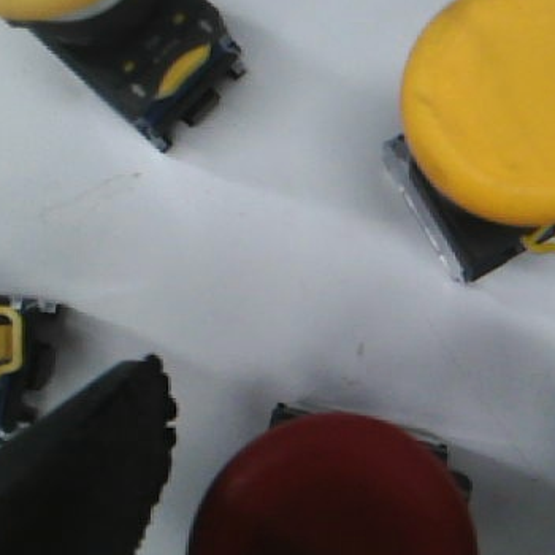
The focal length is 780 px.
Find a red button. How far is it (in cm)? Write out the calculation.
Location: (333, 536)
Endpoints: (194, 528), (473, 528)
Apparent span = 473 - 194 = 279 px
True span ≈ 3.7 cm
Distance from the camera = focal length * true span / apparent span = 780 * 3.7 / 279 = 10.3 cm
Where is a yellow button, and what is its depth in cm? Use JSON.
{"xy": [530, 105], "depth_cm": 11.4}
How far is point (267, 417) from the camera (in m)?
0.18
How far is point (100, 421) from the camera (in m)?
0.09
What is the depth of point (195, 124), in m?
0.19
